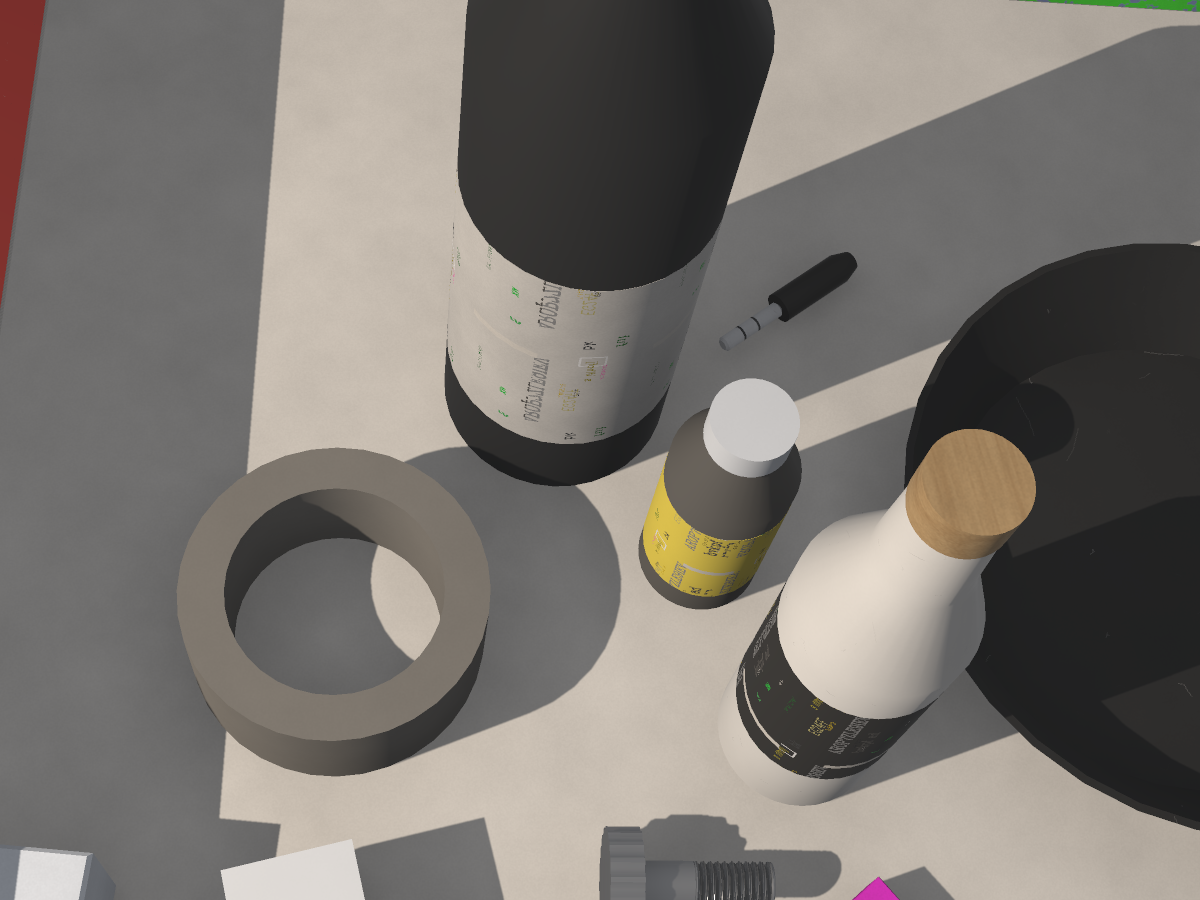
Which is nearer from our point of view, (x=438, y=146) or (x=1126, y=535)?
(x=1126, y=535)

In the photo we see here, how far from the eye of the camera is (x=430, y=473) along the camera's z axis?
0.70 metres

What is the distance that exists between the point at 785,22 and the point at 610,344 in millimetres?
274

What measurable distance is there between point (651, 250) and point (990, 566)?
0.770ft

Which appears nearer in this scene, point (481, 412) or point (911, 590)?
point (911, 590)

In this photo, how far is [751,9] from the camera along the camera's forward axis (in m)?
0.50

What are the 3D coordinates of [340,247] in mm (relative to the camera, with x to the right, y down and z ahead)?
(-106, -83, 739)

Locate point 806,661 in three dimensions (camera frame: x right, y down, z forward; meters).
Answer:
(0.063, 0.064, 0.548)

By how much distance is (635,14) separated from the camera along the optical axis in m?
0.47

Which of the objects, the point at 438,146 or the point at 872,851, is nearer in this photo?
the point at 872,851

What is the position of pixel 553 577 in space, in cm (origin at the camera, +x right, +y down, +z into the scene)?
(-1.8, 4.9, 69.0)

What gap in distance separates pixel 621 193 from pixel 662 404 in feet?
0.63

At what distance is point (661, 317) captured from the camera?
597 mm

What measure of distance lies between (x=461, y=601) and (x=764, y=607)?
12.8cm

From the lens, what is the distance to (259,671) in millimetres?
613

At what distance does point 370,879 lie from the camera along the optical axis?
636mm

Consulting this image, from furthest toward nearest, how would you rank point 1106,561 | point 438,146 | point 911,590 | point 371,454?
point 438,146 → point 1106,561 → point 371,454 → point 911,590

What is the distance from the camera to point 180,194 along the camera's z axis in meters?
0.74

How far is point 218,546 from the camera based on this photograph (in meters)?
0.63

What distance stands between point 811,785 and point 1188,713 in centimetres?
16.0

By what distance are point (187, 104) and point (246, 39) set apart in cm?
4.1

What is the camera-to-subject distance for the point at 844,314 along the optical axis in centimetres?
75.1

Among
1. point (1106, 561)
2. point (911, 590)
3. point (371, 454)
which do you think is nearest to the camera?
point (911, 590)
